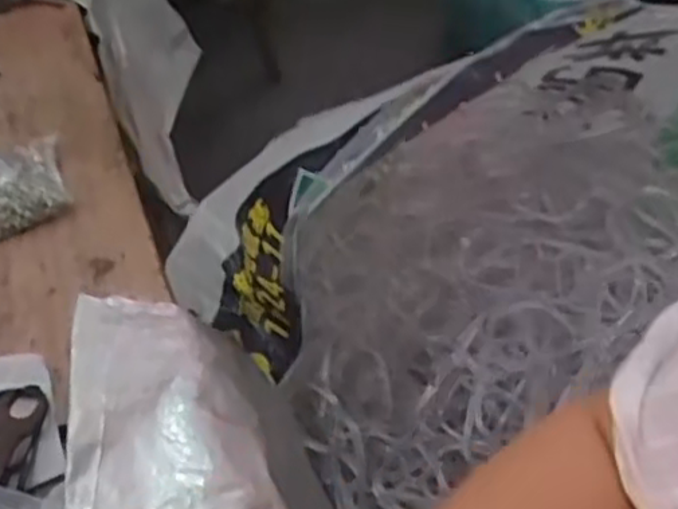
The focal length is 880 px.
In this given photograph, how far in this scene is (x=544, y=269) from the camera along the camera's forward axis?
965mm

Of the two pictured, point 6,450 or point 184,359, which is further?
point 184,359

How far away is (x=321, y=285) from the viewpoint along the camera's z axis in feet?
3.27

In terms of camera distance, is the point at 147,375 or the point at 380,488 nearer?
the point at 147,375

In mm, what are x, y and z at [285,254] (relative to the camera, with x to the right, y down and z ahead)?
(-45, 0, 730)

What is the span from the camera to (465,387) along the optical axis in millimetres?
858

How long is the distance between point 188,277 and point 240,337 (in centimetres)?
8.8

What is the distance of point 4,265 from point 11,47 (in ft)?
1.69

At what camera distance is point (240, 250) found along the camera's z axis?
83.8 cm

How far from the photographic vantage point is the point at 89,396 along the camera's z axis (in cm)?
59.9

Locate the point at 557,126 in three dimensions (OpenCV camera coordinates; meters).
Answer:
(0.252, -0.147, 1.037)

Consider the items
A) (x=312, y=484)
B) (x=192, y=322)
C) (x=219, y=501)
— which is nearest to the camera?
(x=219, y=501)

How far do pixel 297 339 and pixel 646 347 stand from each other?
50.1cm

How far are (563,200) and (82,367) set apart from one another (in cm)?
75.9

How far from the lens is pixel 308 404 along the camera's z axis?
35.36 inches

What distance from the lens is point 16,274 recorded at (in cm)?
81.6

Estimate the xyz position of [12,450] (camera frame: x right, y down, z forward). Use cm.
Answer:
(-22.1, 13.3, 58.3)

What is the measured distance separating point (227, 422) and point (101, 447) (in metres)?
0.09

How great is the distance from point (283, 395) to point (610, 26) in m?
0.48

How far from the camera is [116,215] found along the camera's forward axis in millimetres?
945

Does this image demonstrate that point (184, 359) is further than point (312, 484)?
No

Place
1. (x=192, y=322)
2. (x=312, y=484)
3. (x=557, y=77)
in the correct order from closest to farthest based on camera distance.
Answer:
1. (x=192, y=322)
2. (x=312, y=484)
3. (x=557, y=77)

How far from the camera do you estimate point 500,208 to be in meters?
1.18
